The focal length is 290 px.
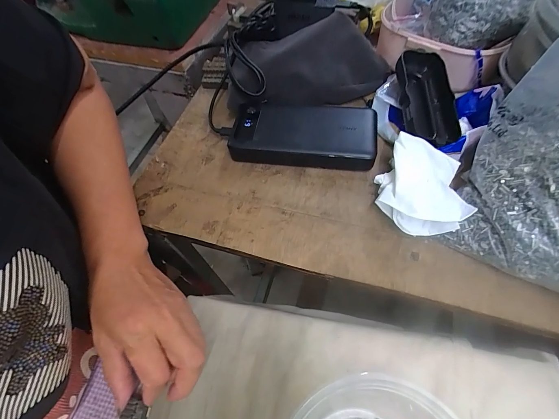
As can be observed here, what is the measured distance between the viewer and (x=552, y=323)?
0.22m

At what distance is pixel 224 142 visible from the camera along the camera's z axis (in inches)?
13.28

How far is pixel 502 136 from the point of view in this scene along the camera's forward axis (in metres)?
0.24

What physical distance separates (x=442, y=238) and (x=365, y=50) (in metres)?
0.24

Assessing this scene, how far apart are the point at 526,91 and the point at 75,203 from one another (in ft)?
1.22

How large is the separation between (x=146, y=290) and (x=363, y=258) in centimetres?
18.5

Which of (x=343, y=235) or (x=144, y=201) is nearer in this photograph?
(x=343, y=235)

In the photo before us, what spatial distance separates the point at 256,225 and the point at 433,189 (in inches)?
6.42

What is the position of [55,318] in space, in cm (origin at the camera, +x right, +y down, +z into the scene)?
(-14.8, 7.2, 19.2)

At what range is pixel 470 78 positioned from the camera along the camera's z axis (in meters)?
0.32

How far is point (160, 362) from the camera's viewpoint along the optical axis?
0.21m

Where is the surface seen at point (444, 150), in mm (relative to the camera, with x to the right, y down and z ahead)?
(153, -55, 269)

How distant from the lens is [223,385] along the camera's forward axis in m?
0.24

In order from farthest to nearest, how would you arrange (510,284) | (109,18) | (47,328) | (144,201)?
(109,18) > (144,201) > (510,284) > (47,328)

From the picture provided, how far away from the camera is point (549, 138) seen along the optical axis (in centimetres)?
21.7

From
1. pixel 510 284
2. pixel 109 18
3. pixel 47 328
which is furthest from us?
pixel 109 18

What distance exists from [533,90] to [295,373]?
0.29 metres

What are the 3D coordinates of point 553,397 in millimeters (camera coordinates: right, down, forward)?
(213, 146, 226)

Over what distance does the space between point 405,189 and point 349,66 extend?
17.5cm

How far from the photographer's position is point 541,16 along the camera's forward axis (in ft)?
0.81

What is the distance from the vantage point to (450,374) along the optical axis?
239 millimetres

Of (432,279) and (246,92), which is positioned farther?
(246,92)

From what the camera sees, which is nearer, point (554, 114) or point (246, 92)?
point (554, 114)
